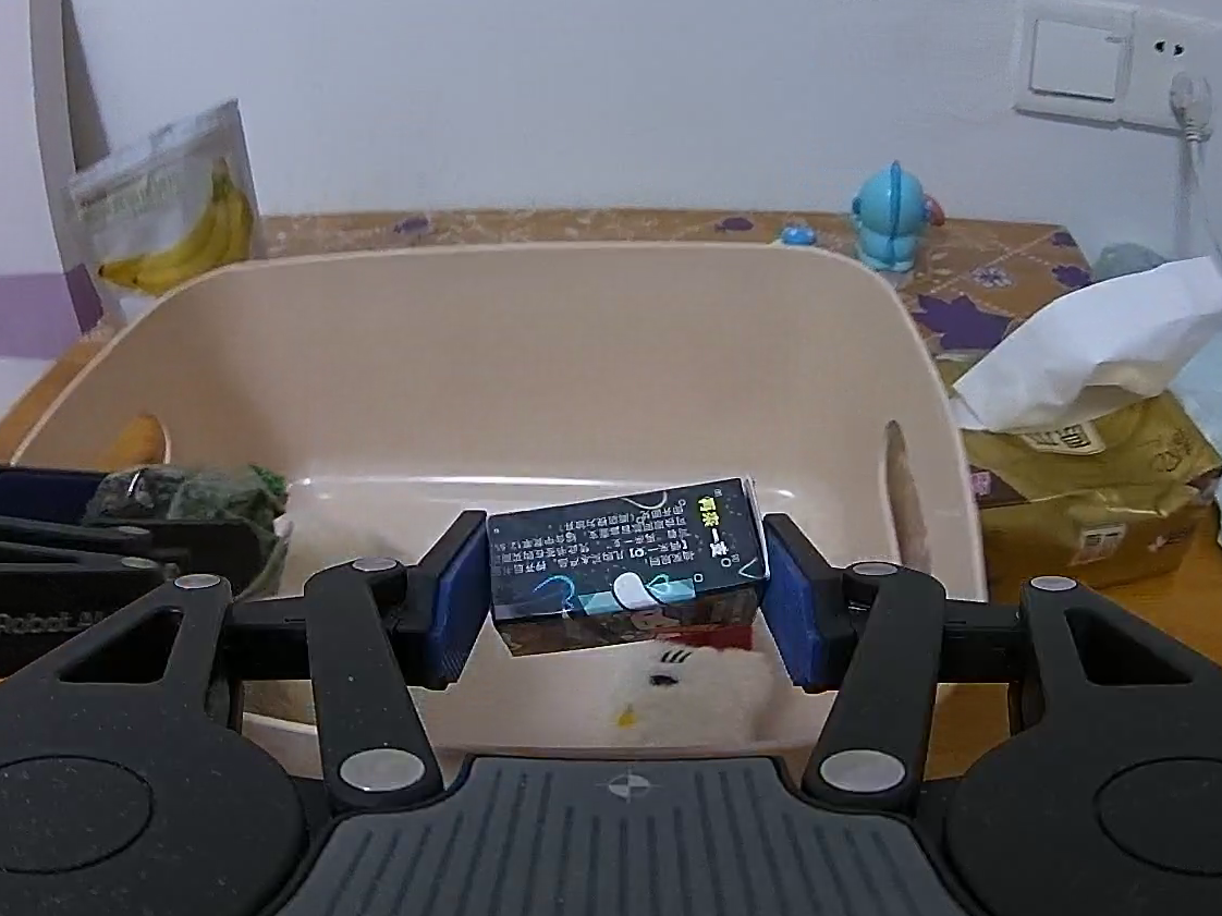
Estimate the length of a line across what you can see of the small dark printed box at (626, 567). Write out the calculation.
True span ~ 2.4 cm
Edge pixels: (616, 497), (638, 639)
Span in pixels = sqrt((638 - 616)**2 + (639 - 497)**2) = 144 px
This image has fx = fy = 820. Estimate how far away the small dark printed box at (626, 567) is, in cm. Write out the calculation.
Depth = focal length * true span / span in pixels = 820 * 2.4 / 144 = 13.7 cm
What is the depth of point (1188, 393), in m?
0.37
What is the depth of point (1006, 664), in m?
0.09
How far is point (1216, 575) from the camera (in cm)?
28.2
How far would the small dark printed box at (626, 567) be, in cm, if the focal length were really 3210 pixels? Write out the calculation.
Depth = focal length * true span / span in pixels = 3210 * 2.4 / 144 = 53.5 cm
